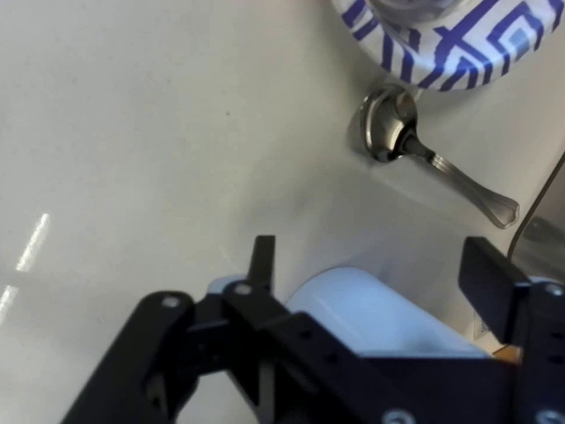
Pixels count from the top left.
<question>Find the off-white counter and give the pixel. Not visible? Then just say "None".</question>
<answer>113,147</answer>
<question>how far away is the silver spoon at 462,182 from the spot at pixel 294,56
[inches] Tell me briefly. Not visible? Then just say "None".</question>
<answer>About 5.3 inches apart.</answer>
